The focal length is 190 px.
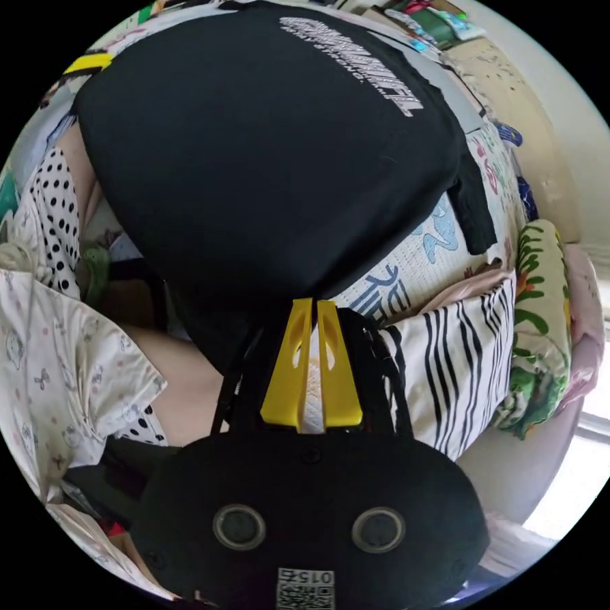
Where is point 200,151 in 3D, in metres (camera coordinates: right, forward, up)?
(-0.082, 0.108, 0.119)

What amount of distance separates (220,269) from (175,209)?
57 mm

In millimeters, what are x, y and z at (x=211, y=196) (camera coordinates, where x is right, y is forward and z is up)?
(-69, 118, 79)

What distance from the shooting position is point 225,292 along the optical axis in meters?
0.138

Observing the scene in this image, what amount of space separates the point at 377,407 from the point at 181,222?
0.159 meters

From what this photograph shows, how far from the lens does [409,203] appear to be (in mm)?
181

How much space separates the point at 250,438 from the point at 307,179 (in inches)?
6.74

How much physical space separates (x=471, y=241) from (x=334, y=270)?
27.7cm

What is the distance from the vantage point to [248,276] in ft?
0.459

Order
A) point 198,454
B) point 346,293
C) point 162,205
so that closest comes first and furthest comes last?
1. point 198,454
2. point 162,205
3. point 346,293

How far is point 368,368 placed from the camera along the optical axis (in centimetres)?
7.4

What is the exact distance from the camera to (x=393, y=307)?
7.91 inches

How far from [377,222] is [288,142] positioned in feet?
0.363

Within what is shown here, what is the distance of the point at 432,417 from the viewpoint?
180 mm

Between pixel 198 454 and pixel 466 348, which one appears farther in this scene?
pixel 466 348

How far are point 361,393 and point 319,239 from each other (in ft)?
0.405

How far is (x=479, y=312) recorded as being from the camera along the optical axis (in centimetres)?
21.1

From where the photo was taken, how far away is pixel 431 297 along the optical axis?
0.225 metres

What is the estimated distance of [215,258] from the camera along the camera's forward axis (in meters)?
0.129

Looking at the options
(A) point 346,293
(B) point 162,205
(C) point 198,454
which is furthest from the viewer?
(A) point 346,293

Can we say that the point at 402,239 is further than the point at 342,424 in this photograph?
Yes

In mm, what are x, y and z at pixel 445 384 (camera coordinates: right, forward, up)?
(173, 187, -98)

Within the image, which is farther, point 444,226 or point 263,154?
point 444,226
